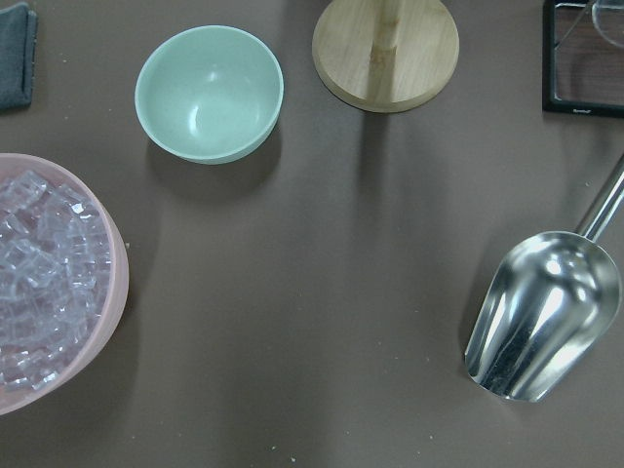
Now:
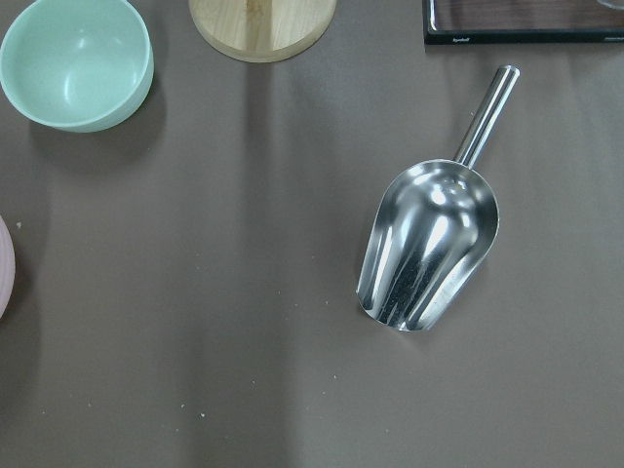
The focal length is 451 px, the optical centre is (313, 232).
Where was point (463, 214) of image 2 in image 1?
[579, 288]
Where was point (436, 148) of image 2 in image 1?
[550, 216]
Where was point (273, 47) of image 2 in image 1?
[393, 99]
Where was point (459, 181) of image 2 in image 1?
[577, 253]
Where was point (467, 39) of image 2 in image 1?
[588, 111]
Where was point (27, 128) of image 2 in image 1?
[145, 148]
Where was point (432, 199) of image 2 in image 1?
[547, 268]
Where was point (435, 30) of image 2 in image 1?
[558, 100]
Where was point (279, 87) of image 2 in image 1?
[394, 137]
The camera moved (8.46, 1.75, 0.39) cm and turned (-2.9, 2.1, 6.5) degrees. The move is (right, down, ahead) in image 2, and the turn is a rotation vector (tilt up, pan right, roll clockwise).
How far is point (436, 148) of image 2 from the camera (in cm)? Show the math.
Same point in image 1: (550, 216)
Lens distortion: small
Without the rotation = (550, 216) rotated by (2.9, -2.1, -6.5) degrees = (526, 168)
Parallax in x = 526 - 436 = 90 px
Pixels from centre = 526 - 313 = 213 px
Depth = (focal length · move right - pixels from centre · move ahead) / parallax = (451 · 8.46 - 213 · 0.39) / 90 = (3815.46 - 83.07) / 90 = 3732.39 / 90 = 41.5 cm
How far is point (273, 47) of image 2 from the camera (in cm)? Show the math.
Same point in image 1: (393, 99)
Lens distortion: small
Without the rotation = (393, 99) rotated by (2.9, -2.1, -6.5) degrees = (360, 67)
Parallax in x = 360 - 273 = 87 px
Pixels from centre = 360 - 313 = 47 px
Depth = (focal length · move right - pixels from centre · move ahead) / parallax = (451 · 8.46 - 47 · 0.39) / 87 = (3815.46 - 18.33) / 87 = 3797.13 / 87 = 43.6 cm
